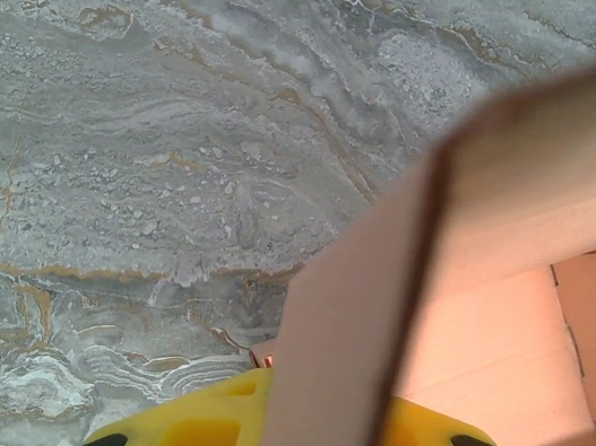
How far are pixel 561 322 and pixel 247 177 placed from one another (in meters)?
0.155

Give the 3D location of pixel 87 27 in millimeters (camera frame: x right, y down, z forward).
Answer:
(-91, -85, 187)

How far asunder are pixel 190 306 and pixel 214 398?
11.3 centimetres

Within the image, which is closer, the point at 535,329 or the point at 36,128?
the point at 36,128

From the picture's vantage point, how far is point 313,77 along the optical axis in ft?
0.717

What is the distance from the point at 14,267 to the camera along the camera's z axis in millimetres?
164

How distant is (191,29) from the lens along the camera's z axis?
0.665 ft

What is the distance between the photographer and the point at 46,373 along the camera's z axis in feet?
0.532

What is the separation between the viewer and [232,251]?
192 millimetres

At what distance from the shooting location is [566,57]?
0.910 ft

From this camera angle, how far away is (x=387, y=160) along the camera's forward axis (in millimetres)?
224

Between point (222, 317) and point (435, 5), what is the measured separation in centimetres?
20.7

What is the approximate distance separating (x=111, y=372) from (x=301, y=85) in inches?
6.02

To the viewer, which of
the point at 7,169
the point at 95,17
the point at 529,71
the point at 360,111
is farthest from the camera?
the point at 529,71

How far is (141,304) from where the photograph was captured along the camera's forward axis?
0.580 ft

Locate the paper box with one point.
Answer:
[368, 339]

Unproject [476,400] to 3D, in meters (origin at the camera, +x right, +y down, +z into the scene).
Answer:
(0.073, 0.073, 0.183)

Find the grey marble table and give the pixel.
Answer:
(143, 157)

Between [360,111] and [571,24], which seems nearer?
[360,111]
